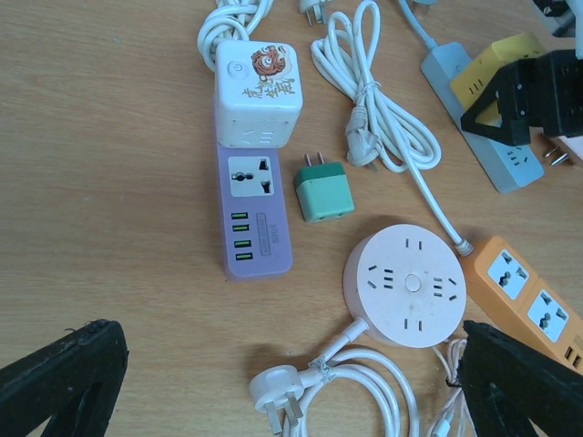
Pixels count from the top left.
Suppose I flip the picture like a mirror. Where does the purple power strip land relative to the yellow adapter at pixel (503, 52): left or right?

right

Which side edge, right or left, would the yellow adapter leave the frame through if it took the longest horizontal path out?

left

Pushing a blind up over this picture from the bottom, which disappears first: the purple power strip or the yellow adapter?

the purple power strip

